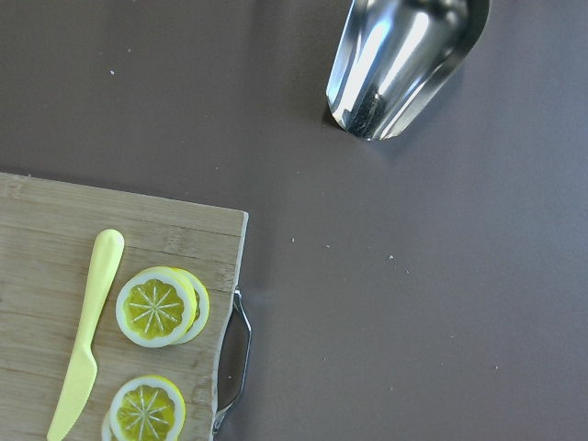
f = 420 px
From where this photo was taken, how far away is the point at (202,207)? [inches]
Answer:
13.3
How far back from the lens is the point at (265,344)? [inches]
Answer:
13.7
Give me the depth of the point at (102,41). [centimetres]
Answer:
35.8
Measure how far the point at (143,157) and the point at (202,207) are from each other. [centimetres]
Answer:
7.0
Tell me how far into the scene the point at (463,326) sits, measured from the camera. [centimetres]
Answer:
34.5
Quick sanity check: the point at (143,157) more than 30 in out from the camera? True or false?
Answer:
False
